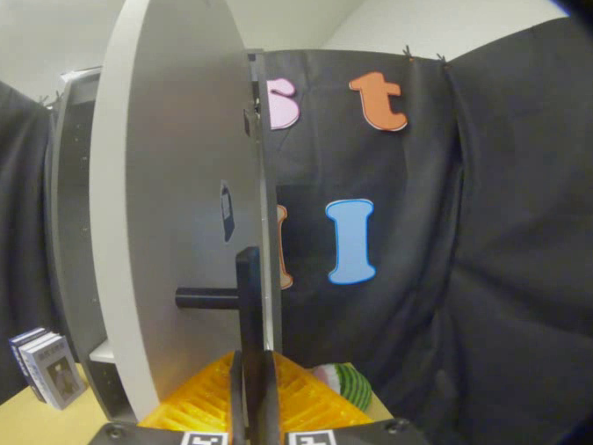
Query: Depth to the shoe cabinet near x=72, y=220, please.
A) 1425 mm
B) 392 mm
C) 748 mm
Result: B)
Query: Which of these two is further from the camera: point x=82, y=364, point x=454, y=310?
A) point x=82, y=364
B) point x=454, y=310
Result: B)
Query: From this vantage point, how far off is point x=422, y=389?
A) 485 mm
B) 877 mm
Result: B)
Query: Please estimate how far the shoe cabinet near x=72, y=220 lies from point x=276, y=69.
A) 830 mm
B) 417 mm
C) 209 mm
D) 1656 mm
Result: A)
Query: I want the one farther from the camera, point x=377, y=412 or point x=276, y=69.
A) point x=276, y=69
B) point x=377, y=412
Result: A)
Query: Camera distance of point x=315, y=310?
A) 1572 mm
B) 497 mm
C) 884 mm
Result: C)
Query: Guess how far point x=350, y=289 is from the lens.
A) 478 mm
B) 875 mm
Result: B)
